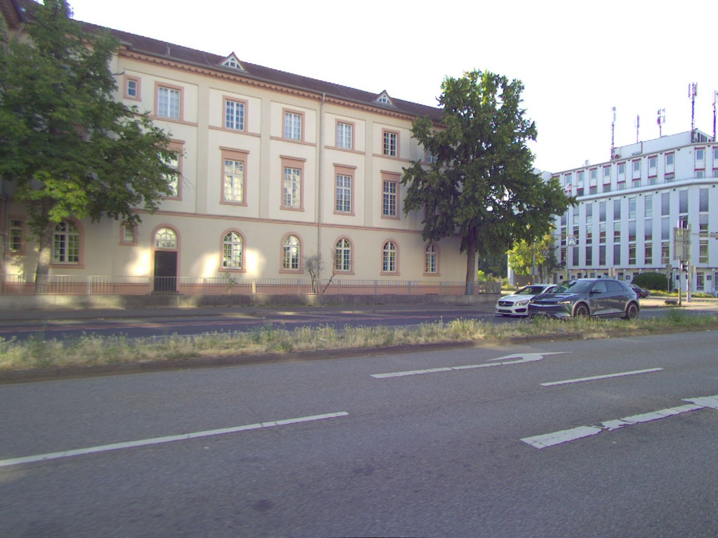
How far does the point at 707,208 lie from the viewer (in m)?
61.8

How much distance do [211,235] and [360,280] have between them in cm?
988

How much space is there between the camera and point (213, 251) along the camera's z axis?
84.4ft

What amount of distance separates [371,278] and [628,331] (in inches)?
762

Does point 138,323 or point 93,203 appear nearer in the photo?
point 138,323

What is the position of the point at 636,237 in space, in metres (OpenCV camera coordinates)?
(44.27, -4.83, 68.58)

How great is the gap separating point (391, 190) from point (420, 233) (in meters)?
4.00

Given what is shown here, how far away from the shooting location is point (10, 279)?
21.3m

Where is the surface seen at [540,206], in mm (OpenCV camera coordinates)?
(12414, -4090, 29680)

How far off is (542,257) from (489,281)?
170ft

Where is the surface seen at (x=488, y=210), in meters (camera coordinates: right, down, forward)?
(8.93, -3.90, 29.98)

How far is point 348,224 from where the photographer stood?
29455 millimetres

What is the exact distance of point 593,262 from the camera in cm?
7432

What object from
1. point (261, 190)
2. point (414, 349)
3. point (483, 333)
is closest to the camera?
point (414, 349)

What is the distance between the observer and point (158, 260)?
969 inches

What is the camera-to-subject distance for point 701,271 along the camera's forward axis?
207 feet

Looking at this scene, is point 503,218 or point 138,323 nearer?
point 138,323

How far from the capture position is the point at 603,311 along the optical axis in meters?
15.2

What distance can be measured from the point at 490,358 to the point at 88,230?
22.0 meters

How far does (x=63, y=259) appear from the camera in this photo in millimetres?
22398

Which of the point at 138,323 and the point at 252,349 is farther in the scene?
the point at 138,323

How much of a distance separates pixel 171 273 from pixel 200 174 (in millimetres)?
5563

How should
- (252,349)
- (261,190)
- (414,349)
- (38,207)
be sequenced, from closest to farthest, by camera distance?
(252,349), (414,349), (38,207), (261,190)
